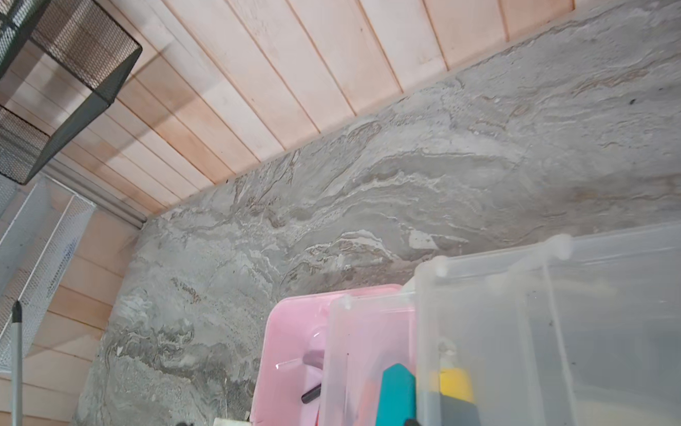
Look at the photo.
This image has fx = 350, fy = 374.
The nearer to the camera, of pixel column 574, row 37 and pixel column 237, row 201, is pixel column 574, row 37.
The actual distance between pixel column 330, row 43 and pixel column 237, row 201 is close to 0.289 m.
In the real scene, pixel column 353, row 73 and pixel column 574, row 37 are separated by 0.253 m, point to point.
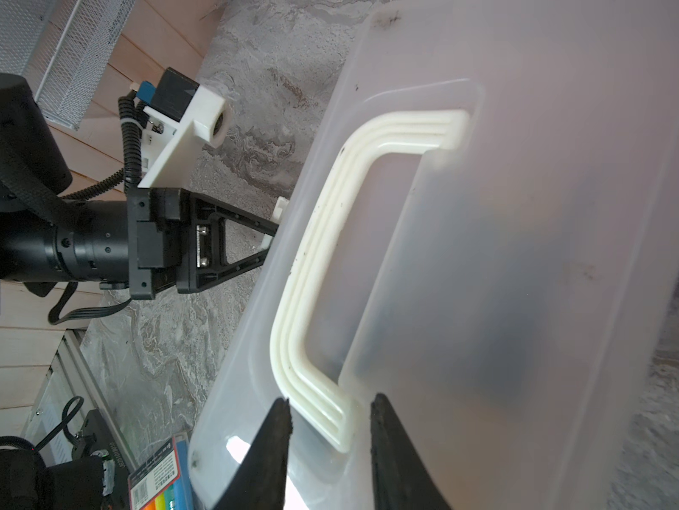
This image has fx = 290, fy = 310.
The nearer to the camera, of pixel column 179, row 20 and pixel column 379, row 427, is pixel column 379, row 427.
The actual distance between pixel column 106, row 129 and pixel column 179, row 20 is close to 0.247 m.
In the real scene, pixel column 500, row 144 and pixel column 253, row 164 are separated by 0.328 m, point to point.
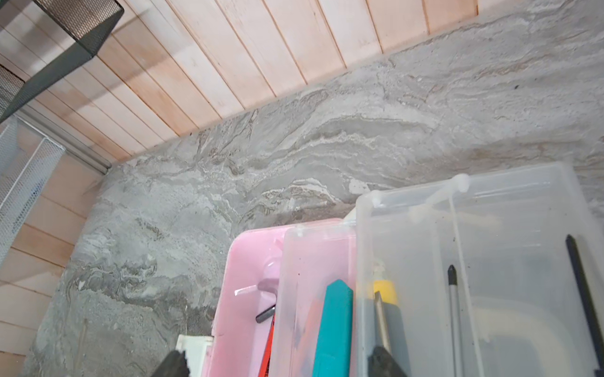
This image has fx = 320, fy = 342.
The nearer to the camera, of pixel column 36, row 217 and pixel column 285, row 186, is pixel column 285, row 186.
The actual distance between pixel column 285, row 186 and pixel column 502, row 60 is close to 0.314 m.
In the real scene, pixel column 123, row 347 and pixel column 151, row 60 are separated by 0.483 m, point to point.
